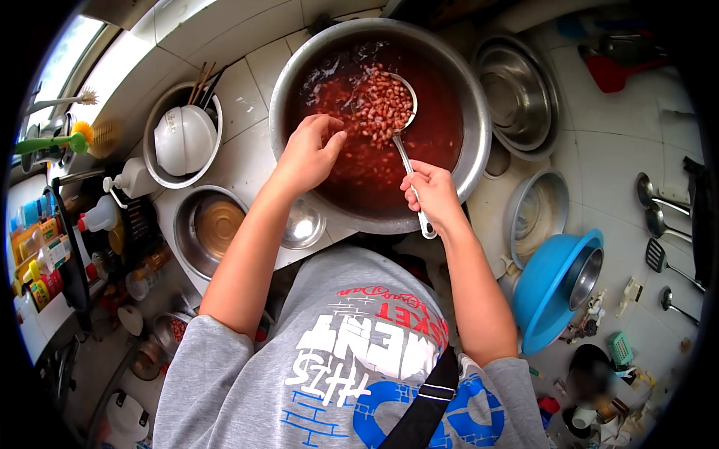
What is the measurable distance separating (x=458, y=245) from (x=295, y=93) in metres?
0.37

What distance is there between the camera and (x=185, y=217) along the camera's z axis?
423 millimetres

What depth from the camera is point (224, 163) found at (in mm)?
451

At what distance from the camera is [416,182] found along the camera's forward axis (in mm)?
363

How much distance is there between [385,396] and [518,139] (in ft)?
1.97

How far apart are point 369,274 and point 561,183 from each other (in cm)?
63.6

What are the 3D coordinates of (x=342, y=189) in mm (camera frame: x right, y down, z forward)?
(-34, -78, 448)

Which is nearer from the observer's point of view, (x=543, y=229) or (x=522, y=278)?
(x=522, y=278)

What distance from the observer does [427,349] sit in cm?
25.1

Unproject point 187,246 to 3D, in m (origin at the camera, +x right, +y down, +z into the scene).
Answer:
(-0.410, 0.041, 0.436)

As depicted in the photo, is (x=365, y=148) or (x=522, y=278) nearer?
(x=365, y=148)

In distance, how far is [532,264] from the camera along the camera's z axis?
0.49m

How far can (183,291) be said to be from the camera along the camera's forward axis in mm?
535

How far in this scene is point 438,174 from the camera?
0.34 meters

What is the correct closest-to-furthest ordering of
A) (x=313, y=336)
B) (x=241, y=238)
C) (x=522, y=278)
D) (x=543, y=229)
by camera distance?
(x=313, y=336) < (x=241, y=238) < (x=522, y=278) < (x=543, y=229)

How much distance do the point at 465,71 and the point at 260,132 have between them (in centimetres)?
45.7

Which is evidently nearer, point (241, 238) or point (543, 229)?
point (241, 238)

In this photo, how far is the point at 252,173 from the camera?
467 millimetres

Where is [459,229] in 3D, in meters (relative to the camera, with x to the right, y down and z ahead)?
(0.147, 0.001, 0.319)

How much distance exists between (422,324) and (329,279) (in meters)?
0.20

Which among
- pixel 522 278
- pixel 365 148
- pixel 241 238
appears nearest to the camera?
pixel 241 238

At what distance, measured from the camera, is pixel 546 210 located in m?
0.58

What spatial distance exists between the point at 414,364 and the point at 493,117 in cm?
62.6
